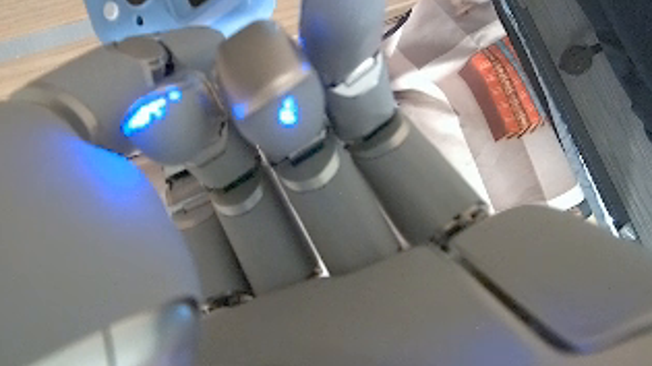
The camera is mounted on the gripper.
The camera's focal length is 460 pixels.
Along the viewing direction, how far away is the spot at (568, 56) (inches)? 85 inches
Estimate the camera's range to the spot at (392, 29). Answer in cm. 50 centimetres
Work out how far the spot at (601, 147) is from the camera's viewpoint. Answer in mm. 2249 millimetres
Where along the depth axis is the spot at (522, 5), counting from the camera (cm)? 224 centimetres
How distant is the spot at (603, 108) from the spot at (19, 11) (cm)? 233 centimetres
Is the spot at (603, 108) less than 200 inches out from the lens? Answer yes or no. yes
